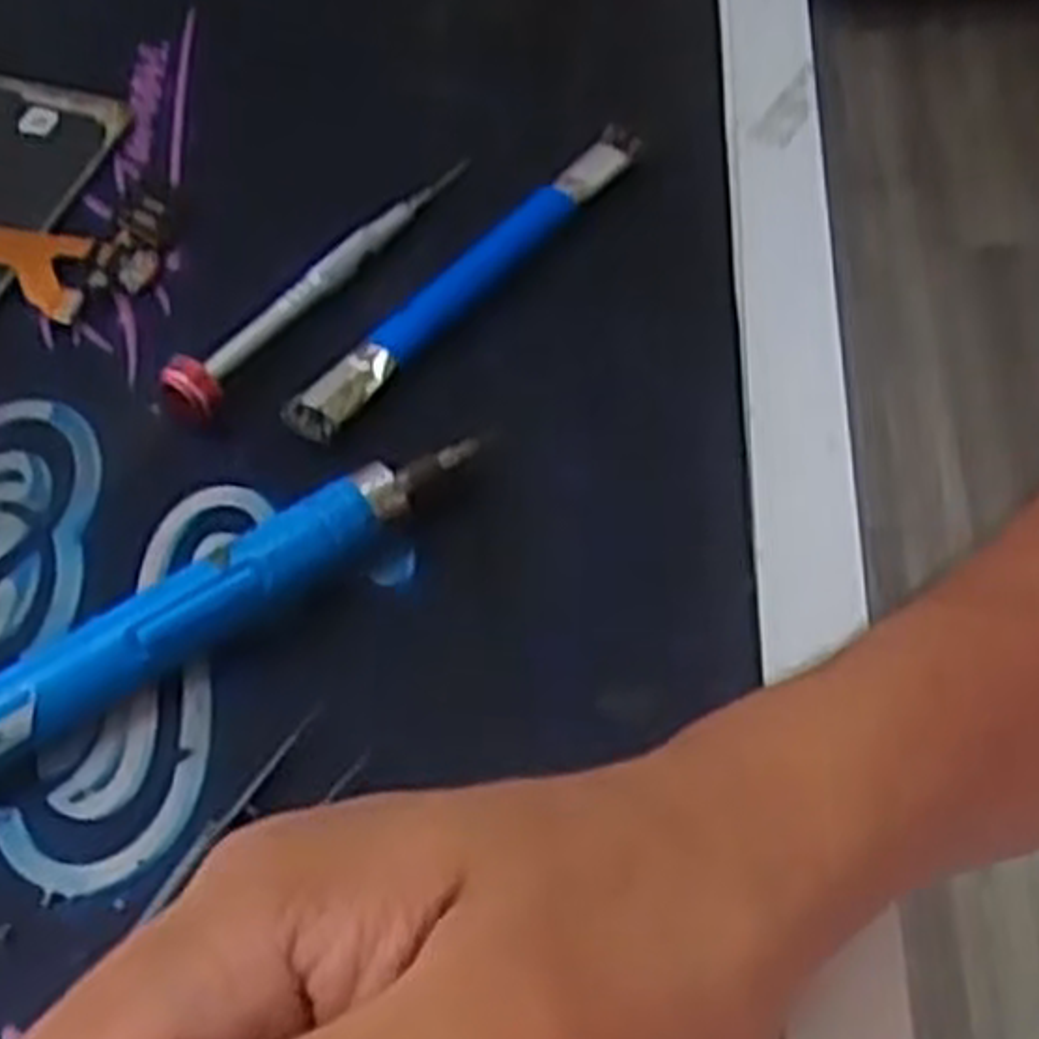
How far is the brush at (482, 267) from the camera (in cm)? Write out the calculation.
Edges: (294, 433), (626, 133)
Physical span across the line of sight ≈ 12.2 cm
Span in pixels = √((626 - 294)² + (433 - 133)²) = 447 px
Focal length ≈ 1490 px
Distance = focal length × physical span / span in pixels = 1490 × 12.2 / 447 = 40.7 cm
